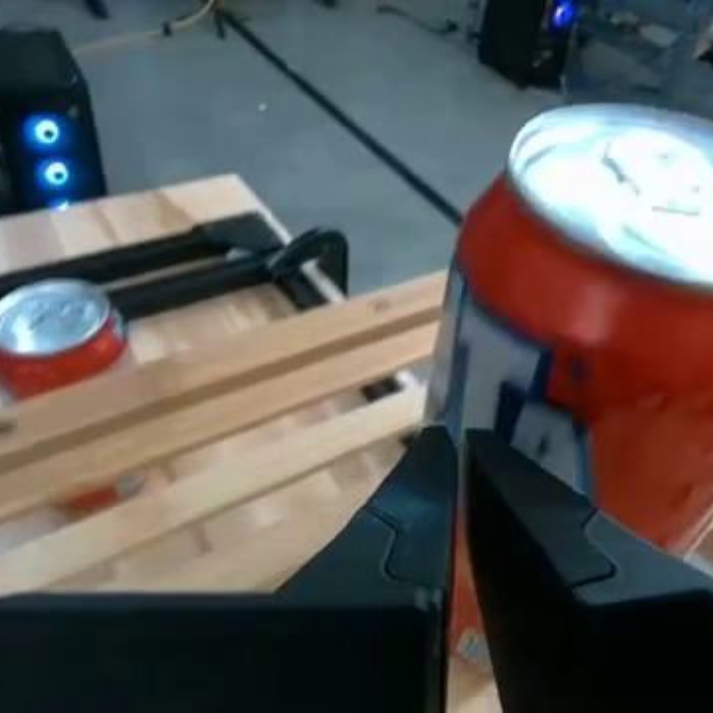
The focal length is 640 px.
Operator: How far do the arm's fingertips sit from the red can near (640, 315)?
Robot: 36 mm
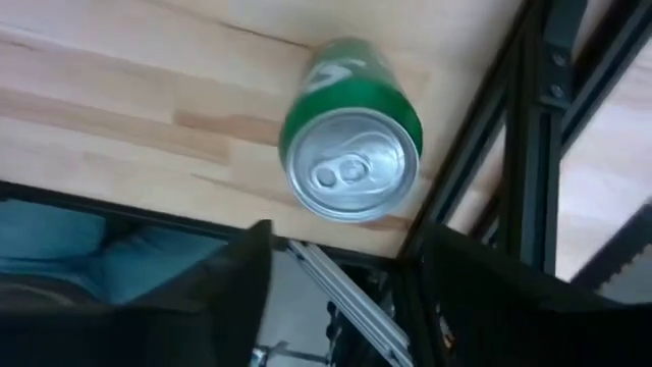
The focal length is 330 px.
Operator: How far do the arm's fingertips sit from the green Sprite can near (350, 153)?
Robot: 36 mm
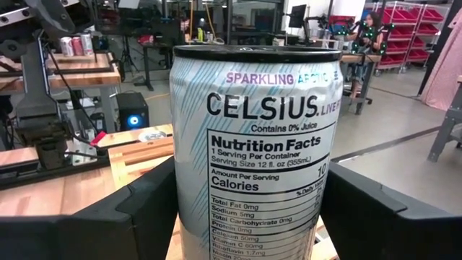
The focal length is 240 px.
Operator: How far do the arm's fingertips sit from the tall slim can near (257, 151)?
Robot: 45 mm
